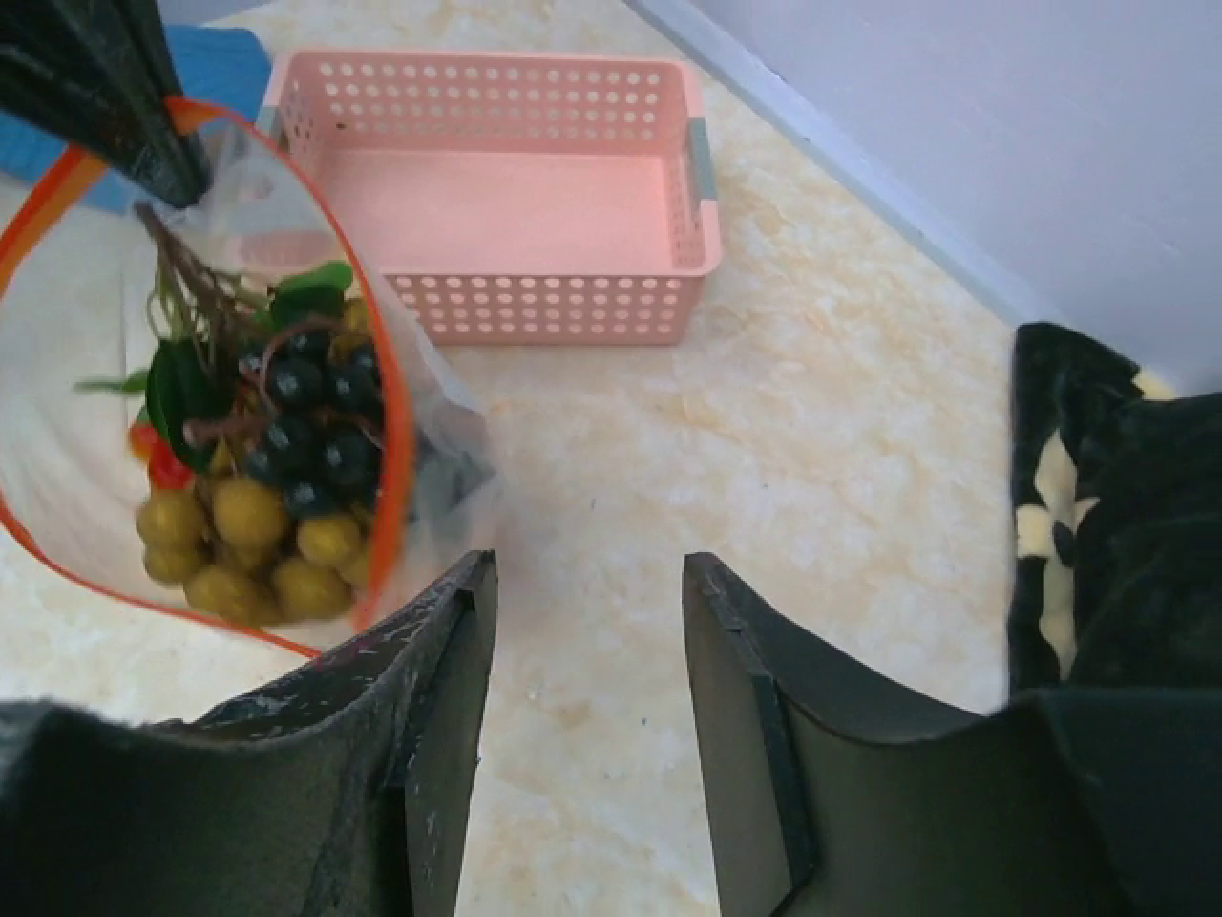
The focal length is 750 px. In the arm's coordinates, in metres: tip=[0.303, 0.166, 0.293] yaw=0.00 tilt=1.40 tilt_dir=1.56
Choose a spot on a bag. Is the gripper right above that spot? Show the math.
Bag: at (312, 478)
Where the gripper would land: (552, 769)
Error right in the picture ≈ -0.090 m
Error up in the picture ≈ 0.067 m
Picture right, in the arm's axes = (cos(yaw), sin(yaw)) = (cos(0.00), sin(0.00)) = (1.000, 0.000)
Picture up, in the arm's axes = (-sin(yaw), cos(yaw)) = (0.000, 1.000)
Move = error right * picture right + error up * picture up = -0.090 * (1.000, 0.000) + 0.067 * (0.000, 1.000) = (-0.090, 0.067) m
Target = tip + move = (0.303, 0.166) + (-0.090, 0.067) = (0.213, 0.233) m
Distance to move = sqrt((-0.090)^2 + 0.067^2) = 0.112 m
Lined up (within 0.02 m)? 0.112 >= 0.02, so no
